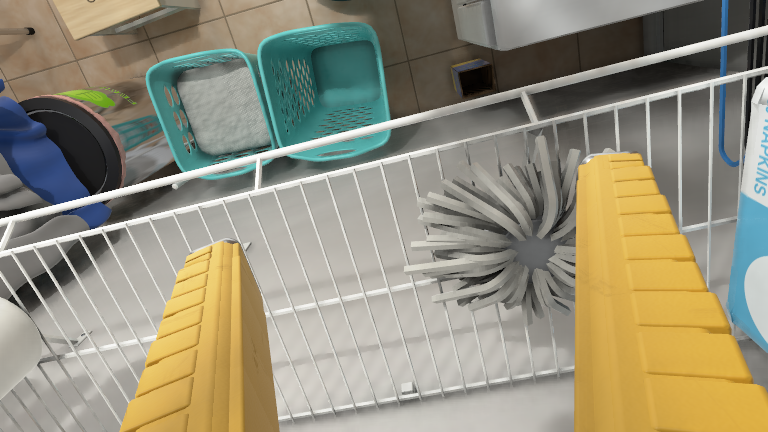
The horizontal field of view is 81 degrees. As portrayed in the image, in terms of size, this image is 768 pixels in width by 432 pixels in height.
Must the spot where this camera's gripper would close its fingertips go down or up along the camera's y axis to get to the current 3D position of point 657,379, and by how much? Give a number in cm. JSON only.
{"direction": "down", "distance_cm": 1.7}

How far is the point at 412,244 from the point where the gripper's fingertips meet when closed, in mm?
234

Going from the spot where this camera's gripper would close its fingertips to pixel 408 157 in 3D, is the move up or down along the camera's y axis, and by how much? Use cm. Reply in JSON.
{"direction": "up", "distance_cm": 5.8}

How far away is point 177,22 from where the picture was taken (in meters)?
1.888

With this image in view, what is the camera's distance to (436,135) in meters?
1.617

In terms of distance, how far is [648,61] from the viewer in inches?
15.72

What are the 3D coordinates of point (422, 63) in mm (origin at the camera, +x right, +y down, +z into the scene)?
(163, -646, 1921)

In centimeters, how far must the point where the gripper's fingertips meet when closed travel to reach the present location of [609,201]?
7.1

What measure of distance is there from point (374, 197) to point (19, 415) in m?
0.805

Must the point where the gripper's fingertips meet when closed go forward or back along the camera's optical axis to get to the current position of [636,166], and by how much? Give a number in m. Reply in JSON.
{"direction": "back", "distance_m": 0.034}

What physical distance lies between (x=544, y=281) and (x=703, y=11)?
62.78 inches

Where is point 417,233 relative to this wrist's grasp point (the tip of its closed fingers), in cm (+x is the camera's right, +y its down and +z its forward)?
(5.9, 3.0, 75.1)

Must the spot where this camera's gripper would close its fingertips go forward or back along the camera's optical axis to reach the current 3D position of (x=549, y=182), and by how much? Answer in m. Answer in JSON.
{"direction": "forward", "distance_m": 0.188}

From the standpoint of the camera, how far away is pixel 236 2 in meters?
1.851

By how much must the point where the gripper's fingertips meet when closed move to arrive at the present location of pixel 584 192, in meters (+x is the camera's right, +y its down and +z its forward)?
(0.049, -0.013, -0.037)

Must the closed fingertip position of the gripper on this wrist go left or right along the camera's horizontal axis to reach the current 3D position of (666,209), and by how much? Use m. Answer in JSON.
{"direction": "right", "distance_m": 0.057}

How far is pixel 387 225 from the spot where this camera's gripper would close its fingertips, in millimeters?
827

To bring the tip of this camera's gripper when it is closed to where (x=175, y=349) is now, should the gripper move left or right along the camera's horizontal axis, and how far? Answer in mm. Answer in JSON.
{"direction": "left", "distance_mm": 57}

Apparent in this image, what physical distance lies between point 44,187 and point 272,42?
30.30 inches

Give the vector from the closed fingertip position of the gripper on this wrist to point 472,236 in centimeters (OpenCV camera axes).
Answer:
(6.5, 1.1, 21.0)
